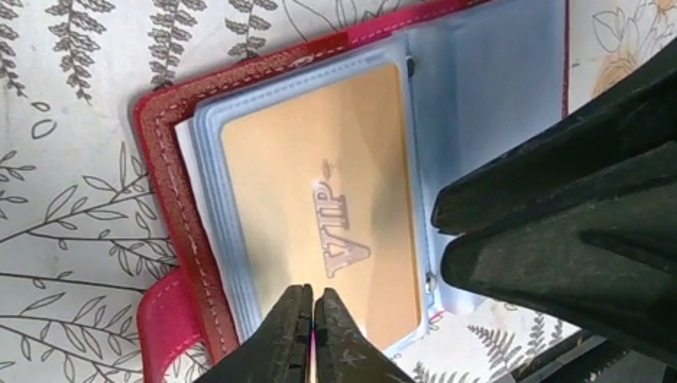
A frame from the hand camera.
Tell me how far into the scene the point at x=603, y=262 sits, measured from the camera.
roughly 14.8 cm
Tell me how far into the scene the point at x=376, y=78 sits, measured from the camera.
roughly 16.5 cm
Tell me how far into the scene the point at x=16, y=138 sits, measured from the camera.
roughly 11.8 cm
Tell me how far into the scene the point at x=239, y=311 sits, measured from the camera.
roughly 15.4 cm
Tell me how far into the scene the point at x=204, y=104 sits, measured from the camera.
roughly 13.7 cm
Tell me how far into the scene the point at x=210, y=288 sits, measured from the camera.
roughly 14.9 cm
